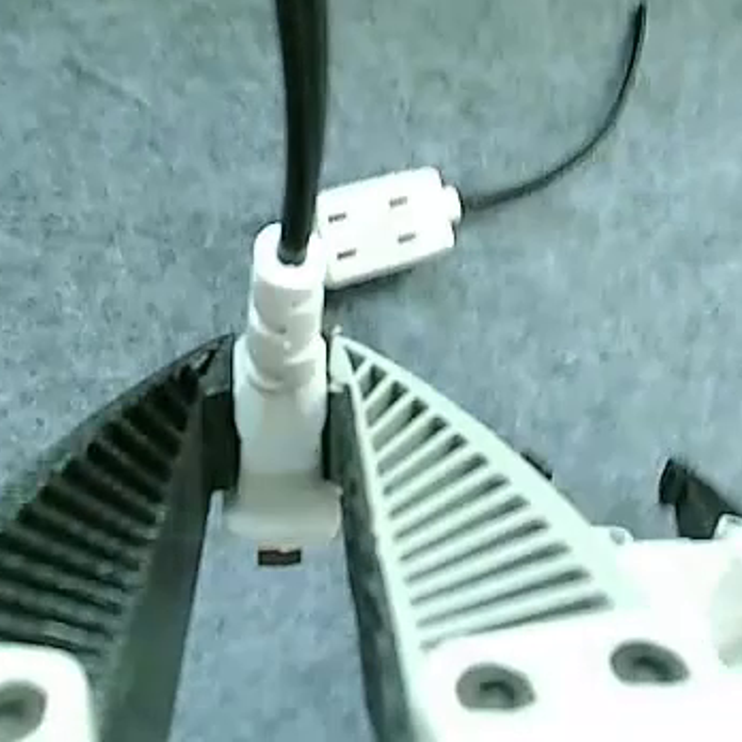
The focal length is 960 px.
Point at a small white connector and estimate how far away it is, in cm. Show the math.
Location: (382, 224)
Edge pixels: (377, 178), (400, 269)
Size in pixels = sqrt((400 - 377)^2 + (269 - 178)^2) = 94 px
Physical size ≈ 3.1 cm
Distance = focal length * physical size / size in pixels = 960 * 3.1 / 94 = 31.7 cm
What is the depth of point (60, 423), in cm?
29.5
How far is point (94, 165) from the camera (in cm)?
30.9
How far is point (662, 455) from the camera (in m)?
0.354
